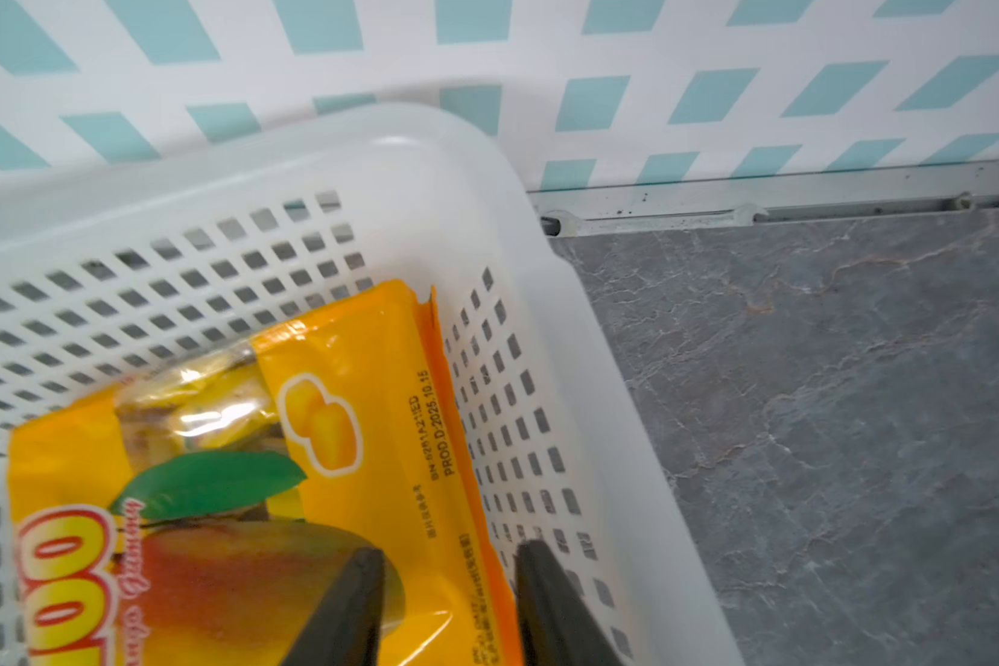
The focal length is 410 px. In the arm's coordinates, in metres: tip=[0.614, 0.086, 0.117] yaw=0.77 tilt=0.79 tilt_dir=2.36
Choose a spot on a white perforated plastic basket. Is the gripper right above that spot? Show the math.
White perforated plastic basket: pixel (58, 294)
Spot straight below the gripper: (453, 561)
Offset right in the picture ≈ -0.137 m
Offset up in the picture ≈ 0.077 m
Picture right, in the arm's axes = (cos(yaw), sin(yaw)) = (cos(0.77), sin(0.77)) = (0.718, 0.696)
Picture up, in the arm's axes = (-sin(yaw), cos(yaw)) = (-0.696, 0.718)
Move = offset right × picture right + offset up × picture up = -0.137 × (0.718, 0.696) + 0.077 × (-0.696, 0.718) = (-0.152, -0.040) m
Goal = tip + move = (0.614, 0.086) + (-0.152, -0.040) = (0.462, 0.046) m
Distance to move = √((-0.152)² + (-0.040)²) = 0.157 m
Lined up (within 0.02 m)? 0.157 ≥ 0.02, so no
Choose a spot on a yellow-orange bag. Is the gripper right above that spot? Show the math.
Yellow-orange bag: pixel (199, 493)
Spot straight below the gripper: (453, 561)
Offset right in the picture ≈ -0.081 m
Offset up in the picture ≈ 0.017 m
Picture right, in the arm's axes = (cos(yaw), sin(yaw)) = (cos(0.77), sin(0.77)) = (0.718, 0.696)
Picture up, in the arm's axes = (-sin(yaw), cos(yaw)) = (-0.696, 0.718)
Move = offset right × picture right + offset up × picture up = -0.081 × (0.718, 0.696) + 0.017 × (-0.696, 0.718) = (-0.070, -0.044) m
Goal = tip + move = (0.614, 0.086) + (-0.070, -0.044) = (0.544, 0.042) m
Distance to move = √((-0.070)² + (-0.044)²) = 0.083 m
Lined up (within 0.02 m)? 0.083 ≥ 0.02, so no
